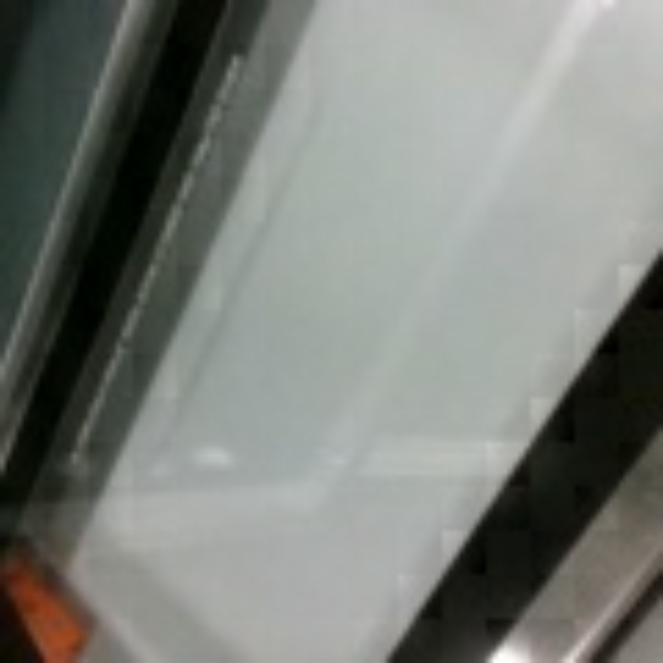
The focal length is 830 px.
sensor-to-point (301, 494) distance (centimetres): 24.7
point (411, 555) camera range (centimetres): 22.7
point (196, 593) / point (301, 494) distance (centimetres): 5.6
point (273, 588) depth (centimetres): 25.5
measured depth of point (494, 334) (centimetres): 20.8
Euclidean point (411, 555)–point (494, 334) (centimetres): 6.5
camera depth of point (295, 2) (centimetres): 23.3
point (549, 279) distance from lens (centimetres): 19.9
